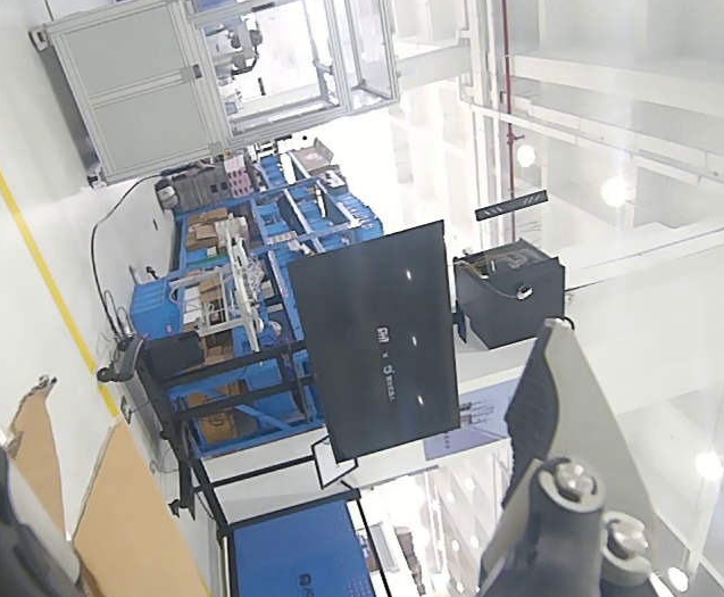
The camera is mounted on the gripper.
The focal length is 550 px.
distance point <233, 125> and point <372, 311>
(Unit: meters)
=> Looks like 1.712 m.
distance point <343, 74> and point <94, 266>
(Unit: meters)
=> Looks like 1.956 m.
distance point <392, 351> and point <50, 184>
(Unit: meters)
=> Looks like 1.962 m.
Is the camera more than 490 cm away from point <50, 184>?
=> No
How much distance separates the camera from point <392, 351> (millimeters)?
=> 3001 mm or so.
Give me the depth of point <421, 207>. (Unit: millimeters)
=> It's roughly 8179 mm from the lens.
